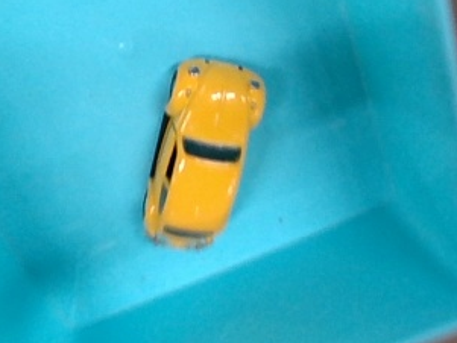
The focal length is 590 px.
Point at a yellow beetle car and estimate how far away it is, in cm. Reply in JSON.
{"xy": [217, 99], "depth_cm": 29.7}
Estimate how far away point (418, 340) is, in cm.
29.5
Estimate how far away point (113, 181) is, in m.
0.337
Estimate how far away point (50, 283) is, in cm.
35.7
